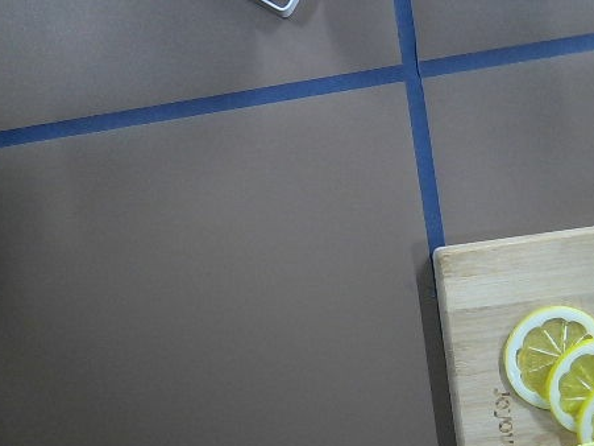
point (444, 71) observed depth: 373 mm.
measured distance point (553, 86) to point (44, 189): 321 mm.
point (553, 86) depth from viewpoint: 368 mm.
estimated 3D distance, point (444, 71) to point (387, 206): 88 mm.
